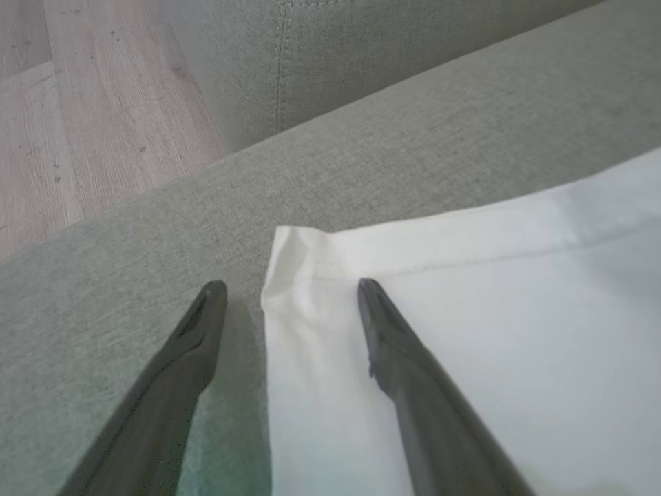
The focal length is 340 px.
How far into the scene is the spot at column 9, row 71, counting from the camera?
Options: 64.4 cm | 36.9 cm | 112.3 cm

64.4 cm

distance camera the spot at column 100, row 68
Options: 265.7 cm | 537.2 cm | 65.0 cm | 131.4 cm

65.0 cm

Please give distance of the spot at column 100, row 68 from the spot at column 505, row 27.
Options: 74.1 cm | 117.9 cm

74.1 cm

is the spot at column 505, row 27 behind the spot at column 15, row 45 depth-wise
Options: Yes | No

No

